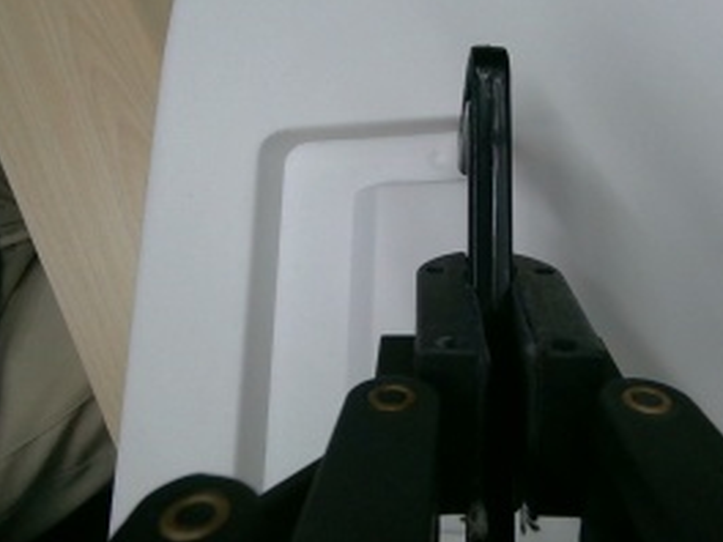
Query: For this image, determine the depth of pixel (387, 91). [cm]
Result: It's 14.1 cm away.
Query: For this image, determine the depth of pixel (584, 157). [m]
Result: 0.122 m from the camera.
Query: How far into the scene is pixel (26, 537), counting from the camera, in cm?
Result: Its depth is about 43.9 cm.
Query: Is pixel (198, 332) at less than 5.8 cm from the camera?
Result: No.
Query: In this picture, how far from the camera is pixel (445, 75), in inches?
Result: 5.4 in from the camera.
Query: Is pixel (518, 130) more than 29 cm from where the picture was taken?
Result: No.
